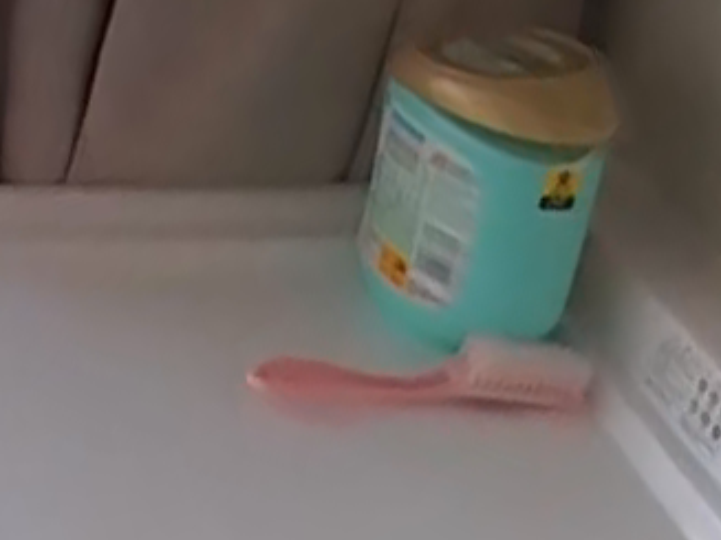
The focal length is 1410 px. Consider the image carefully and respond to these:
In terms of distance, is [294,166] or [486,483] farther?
[294,166]

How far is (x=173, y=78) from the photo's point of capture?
94.3 cm

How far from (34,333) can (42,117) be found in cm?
14.8

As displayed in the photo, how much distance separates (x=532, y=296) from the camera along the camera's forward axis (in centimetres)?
81.8

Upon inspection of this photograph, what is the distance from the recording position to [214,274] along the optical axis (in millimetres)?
963

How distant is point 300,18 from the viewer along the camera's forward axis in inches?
36.76

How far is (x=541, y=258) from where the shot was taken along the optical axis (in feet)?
2.63

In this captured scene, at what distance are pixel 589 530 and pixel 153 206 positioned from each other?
348mm

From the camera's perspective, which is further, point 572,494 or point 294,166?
point 294,166

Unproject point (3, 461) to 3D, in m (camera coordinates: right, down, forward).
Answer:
(-0.228, 0.123, 0.892)

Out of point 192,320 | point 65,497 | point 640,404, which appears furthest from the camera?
point 192,320

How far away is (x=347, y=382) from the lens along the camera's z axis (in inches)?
31.18

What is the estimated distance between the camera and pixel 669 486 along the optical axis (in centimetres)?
79.3

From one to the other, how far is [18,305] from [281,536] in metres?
0.21

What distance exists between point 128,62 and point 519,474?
0.37m

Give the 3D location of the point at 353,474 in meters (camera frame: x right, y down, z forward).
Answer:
(-0.004, 0.117, 0.812)

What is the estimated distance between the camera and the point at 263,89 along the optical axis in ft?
3.21

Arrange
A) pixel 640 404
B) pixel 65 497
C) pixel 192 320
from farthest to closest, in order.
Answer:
pixel 192 320 > pixel 65 497 > pixel 640 404

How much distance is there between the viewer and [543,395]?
805mm

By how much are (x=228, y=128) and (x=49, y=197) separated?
0.475ft

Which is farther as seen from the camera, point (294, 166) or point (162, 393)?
point (294, 166)

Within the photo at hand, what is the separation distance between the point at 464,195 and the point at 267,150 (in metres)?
0.28

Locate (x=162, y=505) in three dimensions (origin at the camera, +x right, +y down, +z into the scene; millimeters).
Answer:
(-122, 146, 868)
